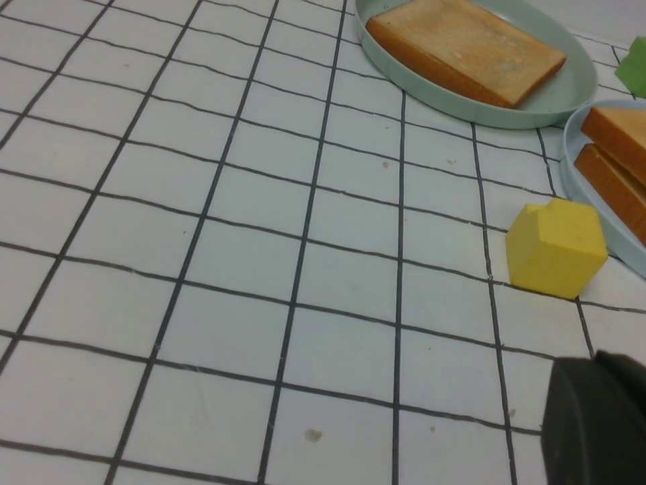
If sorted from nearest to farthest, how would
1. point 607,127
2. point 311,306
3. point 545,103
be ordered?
point 311,306 < point 607,127 < point 545,103

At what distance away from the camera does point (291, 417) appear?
0.23 metres

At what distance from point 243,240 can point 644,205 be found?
230 mm

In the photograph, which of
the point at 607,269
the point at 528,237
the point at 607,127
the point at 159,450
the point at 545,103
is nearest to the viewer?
the point at 159,450

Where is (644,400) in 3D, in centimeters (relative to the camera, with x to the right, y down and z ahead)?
(5.0, 2.5, 9.2)

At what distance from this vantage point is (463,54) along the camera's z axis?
1.346 feet

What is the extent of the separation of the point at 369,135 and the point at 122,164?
139mm

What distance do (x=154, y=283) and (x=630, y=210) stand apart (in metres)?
0.27

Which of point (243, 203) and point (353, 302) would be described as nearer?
point (353, 302)

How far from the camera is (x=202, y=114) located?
0.34 metres

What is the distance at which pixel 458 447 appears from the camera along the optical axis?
0.767 ft

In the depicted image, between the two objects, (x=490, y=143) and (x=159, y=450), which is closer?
(x=159, y=450)

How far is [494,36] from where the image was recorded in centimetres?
44.2

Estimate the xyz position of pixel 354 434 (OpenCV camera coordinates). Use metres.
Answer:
(0.012, 0.073, 0.229)

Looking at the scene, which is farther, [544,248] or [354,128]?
[354,128]

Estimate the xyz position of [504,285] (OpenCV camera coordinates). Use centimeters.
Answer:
(9.1, 2.1, 29.9)

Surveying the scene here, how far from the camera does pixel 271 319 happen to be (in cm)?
25.6

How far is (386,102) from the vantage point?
0.39 m

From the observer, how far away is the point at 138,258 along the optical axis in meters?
0.26

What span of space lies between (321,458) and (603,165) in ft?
0.83

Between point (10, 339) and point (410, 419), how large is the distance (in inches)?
5.96

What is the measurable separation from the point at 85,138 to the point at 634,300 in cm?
29.1

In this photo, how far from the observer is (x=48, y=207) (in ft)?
0.89
